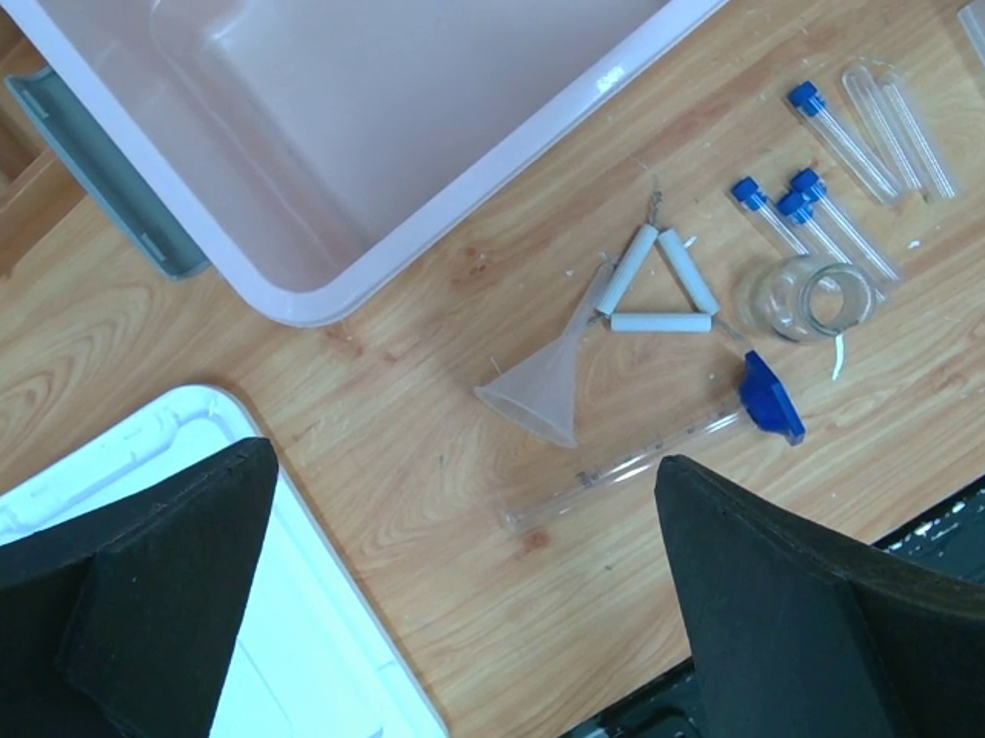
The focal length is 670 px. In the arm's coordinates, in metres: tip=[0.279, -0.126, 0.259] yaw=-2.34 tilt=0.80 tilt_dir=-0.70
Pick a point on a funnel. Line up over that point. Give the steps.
Funnel: at (528, 395)
Spot straight below the gripper: (492, 383)
Offset right in the image ≈ 0.020 m
Offset up in the image ≈ -0.006 m
Image right, in the arm's axes = (cos(yaw), sin(yaw)) = (cos(-2.34), sin(-2.34)) = (-0.696, -0.718)
Image up, in the arm's axes = (-sin(yaw), cos(yaw)) = (0.718, -0.696)
Move = offset right · image right + offset up · image up = 0.020 · (-0.696, -0.718) + (-0.006) · (0.718, -0.696) = (-0.018, -0.010) m
Goal = tip + move = (0.279, -0.126) + (-0.018, -0.010) = (0.261, -0.136) m
Distance to move = √((-0.018)² + (-0.010)²) = 0.021 m
Lined up already (within 0.02 m)? 0.021 ≥ 0.02, so no
